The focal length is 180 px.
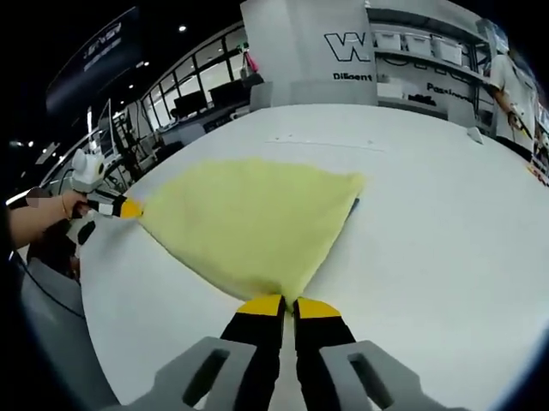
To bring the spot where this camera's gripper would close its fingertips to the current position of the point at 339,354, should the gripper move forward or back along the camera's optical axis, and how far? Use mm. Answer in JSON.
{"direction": "back", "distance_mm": 77}

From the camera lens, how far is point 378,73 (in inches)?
56.13

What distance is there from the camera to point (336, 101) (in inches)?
36.01

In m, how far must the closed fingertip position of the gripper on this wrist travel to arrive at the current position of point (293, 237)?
0.055

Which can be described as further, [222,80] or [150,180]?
[222,80]

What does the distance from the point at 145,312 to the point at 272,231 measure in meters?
0.179

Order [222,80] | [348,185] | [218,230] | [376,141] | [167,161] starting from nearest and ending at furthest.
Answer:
1. [218,230]
2. [348,185]
3. [376,141]
4. [167,161]
5. [222,80]

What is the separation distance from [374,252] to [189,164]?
0.493 metres

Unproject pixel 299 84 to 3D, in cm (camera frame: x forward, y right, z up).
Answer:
(94.3, 9.2, 84.4)

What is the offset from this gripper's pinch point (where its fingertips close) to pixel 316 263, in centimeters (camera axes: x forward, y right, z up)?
(2.0, 1.5, 1.5)

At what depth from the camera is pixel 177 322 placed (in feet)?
0.421

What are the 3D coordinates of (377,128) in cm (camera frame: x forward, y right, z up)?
(42.0, 25.7, 24.2)

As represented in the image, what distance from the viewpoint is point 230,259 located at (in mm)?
169

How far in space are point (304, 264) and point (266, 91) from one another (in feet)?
7.500

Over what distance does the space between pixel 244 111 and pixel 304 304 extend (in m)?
2.500

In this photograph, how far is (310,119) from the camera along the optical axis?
565mm

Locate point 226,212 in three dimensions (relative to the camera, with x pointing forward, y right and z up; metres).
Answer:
(0.226, -0.076, 0.003)

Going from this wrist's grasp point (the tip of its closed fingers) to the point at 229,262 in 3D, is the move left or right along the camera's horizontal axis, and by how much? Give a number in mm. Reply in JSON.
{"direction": "left", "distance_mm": 66}

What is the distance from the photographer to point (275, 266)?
15.0 cm

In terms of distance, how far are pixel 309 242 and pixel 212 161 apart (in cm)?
32.9

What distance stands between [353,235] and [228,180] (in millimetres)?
219

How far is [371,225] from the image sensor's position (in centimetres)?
18.0

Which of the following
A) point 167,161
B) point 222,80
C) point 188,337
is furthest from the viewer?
point 222,80

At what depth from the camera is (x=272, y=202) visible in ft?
0.727

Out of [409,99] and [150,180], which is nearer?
[150,180]

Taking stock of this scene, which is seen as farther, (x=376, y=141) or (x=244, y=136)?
(x=244, y=136)

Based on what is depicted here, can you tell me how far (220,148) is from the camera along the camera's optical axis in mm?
490
